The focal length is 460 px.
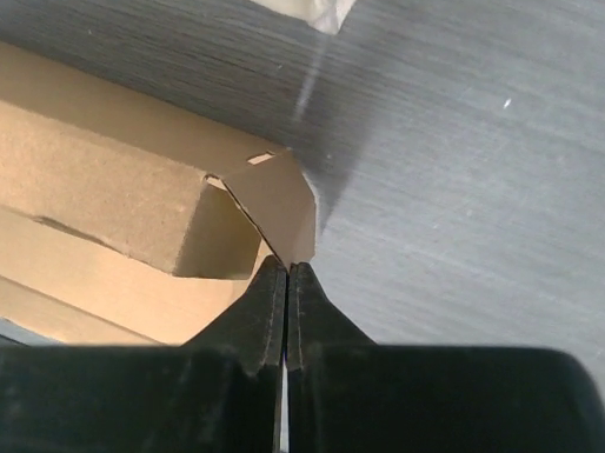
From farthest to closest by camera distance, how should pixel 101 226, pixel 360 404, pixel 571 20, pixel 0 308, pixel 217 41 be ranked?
pixel 0 308, pixel 217 41, pixel 571 20, pixel 101 226, pixel 360 404

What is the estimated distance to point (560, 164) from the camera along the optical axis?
0.228 metres

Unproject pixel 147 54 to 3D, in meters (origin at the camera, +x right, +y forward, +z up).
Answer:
(-0.083, 0.242, 0.092)

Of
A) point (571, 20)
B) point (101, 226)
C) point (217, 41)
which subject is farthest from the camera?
point (217, 41)

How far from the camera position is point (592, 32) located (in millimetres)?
201

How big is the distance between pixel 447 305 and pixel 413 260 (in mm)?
36

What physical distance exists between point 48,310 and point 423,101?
0.281 metres

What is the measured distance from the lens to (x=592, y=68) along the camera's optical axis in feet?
0.680

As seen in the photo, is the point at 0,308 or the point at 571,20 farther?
the point at 0,308

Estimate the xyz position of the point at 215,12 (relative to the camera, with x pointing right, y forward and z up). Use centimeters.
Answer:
(-4.3, 22.6, 10.7)

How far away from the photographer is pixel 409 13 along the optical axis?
0.211 meters

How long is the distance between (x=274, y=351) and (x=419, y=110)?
183 mm

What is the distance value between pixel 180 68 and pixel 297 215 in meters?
0.118

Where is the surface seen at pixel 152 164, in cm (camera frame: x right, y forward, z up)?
(-4.2, 12.6, 1.7)

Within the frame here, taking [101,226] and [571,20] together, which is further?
[571,20]

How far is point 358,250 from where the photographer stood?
270 mm

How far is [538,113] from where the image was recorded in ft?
0.721

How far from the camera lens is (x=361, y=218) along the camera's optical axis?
0.855 feet

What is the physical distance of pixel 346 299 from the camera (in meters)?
0.286

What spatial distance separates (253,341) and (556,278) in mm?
229

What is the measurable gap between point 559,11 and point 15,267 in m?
0.354

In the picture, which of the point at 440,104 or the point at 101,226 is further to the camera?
the point at 440,104

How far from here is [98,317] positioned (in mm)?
317
